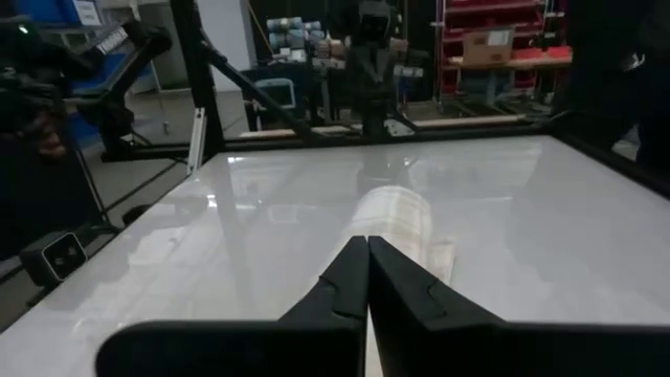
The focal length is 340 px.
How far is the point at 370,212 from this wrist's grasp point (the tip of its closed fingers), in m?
0.225

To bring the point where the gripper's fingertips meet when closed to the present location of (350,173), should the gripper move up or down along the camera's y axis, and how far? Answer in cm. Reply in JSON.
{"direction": "up", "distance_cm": 5.0}

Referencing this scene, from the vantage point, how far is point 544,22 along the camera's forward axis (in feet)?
11.029

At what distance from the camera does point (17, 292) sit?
0.363 meters

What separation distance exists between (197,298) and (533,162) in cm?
54.7

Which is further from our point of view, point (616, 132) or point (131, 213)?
point (616, 132)

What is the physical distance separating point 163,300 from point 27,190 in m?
2.446

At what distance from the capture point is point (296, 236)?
0.421 meters

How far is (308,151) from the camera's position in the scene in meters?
0.722

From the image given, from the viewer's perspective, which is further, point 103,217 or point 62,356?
point 103,217

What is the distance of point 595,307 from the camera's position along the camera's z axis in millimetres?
283

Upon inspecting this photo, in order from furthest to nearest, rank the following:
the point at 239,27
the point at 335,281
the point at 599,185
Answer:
the point at 239,27 → the point at 599,185 → the point at 335,281

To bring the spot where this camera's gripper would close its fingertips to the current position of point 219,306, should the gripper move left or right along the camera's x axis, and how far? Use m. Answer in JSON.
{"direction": "left", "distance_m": 0.121}

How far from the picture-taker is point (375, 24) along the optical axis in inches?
19.42

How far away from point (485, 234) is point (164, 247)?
1.277 ft

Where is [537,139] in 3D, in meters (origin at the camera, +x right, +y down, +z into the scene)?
(0.406, -0.103, 0.672)

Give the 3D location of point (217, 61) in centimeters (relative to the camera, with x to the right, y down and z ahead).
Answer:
(-23.8, -26.3, 68.1)

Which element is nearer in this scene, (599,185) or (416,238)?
(416,238)

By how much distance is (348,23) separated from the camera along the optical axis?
517 millimetres

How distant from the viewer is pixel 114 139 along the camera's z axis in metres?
0.778

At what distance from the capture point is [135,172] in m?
3.326

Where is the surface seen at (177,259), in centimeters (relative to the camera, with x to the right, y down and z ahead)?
(-18.5, 8.0, 39.6)

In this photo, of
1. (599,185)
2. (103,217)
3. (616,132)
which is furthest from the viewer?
(103,217)

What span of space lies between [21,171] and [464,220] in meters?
2.621

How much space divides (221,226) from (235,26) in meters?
4.433

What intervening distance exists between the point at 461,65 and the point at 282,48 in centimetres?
139.8

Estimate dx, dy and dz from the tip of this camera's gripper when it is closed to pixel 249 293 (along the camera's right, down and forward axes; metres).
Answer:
(-0.095, 0.082, 0.224)
